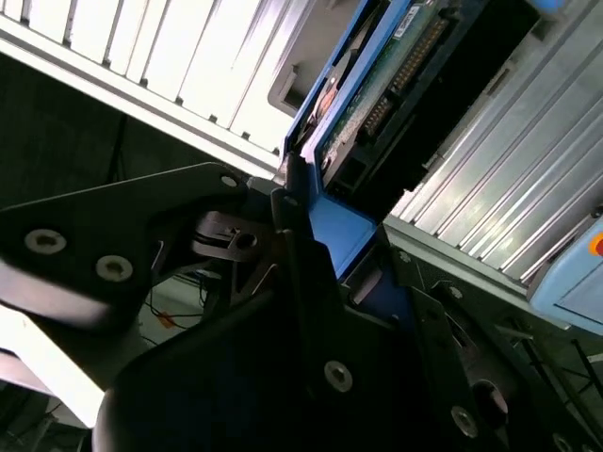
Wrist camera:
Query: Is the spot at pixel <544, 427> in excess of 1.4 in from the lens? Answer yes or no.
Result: yes
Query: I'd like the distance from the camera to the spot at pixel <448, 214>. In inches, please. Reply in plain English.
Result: Measured from the camera, the spot at pixel <448, 214> is 18.8 in away.
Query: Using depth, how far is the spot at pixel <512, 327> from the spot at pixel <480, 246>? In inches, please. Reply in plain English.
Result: The real-world distance between the spot at pixel <512, 327> and the spot at pixel <480, 246> is approximately 53.1 in.
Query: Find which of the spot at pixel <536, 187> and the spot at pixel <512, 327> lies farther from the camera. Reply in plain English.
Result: Looking at the spot at pixel <536, 187> and the spot at pixel <512, 327>, the one further back is the spot at pixel <512, 327>.
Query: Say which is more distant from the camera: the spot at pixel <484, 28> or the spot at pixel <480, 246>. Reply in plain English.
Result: Of the pair the spot at pixel <484, 28> and the spot at pixel <480, 246>, the one farther out is the spot at pixel <480, 246>.
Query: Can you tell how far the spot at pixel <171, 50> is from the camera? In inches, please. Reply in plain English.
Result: The spot at pixel <171, 50> is at a depth of 14.8 in.
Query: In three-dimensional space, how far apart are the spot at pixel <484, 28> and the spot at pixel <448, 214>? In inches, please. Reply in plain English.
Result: From the spot at pixel <484, 28> to the spot at pixel <448, 214> it is 16.1 in.
